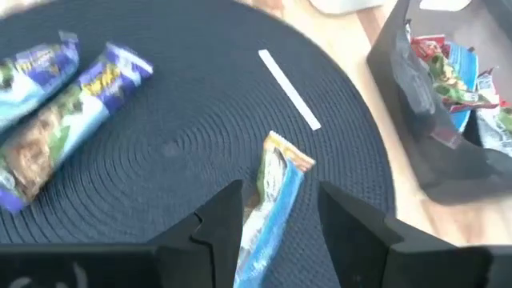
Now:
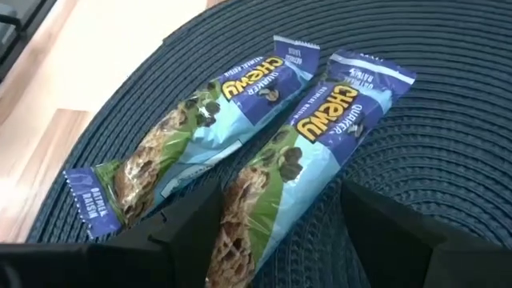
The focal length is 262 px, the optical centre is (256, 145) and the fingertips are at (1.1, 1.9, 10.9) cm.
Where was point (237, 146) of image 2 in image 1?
[30, 105]
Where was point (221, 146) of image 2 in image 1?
[18, 104]
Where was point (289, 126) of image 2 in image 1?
[75, 85]
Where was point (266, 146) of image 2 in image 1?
[58, 97]
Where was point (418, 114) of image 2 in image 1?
[156, 92]
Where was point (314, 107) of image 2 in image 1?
[92, 75]
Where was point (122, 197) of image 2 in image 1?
out of view
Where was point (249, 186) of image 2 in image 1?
[48, 120]
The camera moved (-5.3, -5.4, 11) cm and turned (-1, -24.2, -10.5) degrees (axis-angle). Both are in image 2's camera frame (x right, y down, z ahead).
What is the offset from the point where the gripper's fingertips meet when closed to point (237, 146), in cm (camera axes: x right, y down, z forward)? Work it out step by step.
Match in image 1: (30, 105)
Lens distortion: small
Without the rotation = (30, 105) rotated by (1, 24.2, 10.5) degrees = (186, 86)
Parallax in y = 86 − 146 = -60 px
Pixels from centre = 86 − 145 = -59 px
Depth = (focal length × move down − pixels from centre × move ahead) / parallax = (262 × (-5.4) − (-59) × 11) / (-60) = (-1414.8 − (-649)) / (-60) = -765.8 / (-60) = 12.8 cm
Right of the camera = (x − centre x) × depth / focal length = (237 − 256) × 12.8 / 262 = -0.9 cm
Down from the camera = (y − centre y) × depth / focal length = (146 − 145) × 12.8 / 262 = 0.0 cm
From the fingertips = (right, down, depth) − fingertips = (-0.9, 0.0, 12.8) − (1.1, 1.9, 10.9) = (-2.0, -1.9, 1.9) cm
Between the fingers? no
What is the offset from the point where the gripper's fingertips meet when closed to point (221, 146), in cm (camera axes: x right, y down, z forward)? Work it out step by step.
Match in image 1: (18, 104)
Lens distortion: small
Without the rotation = (18, 104) rotated by (1, 24.2, 10.5) degrees = (178, 84)
Parallax in y = 84 − 146 = -62 px
Pixels from centre = 84 − 145 = -61 px
Depth = (focal length × move down − pixels from centre × move ahead) / parallax = (262 × (-5.4) − (-61) × 11) / (-62) = (-1414.8 − (-671)) / (-62) = -743.8 / (-62) = 12.0 cm
Right of the camera = (x − centre x) × depth / focal length = (221 − 256) × 12.0 / 262 = -1.6 cm
Down from the camera = (y − centre y) × depth / focal length = (146 − 145) × 12.0 / 262 = 0.0 cm
From the fingertips = (right, down, depth) − fingertips = (-1.6, 0.0, 12.0) − (1.1, 1.9, 10.9) = (-2.7, -1.9, 1.1) cm
Between the fingers? no
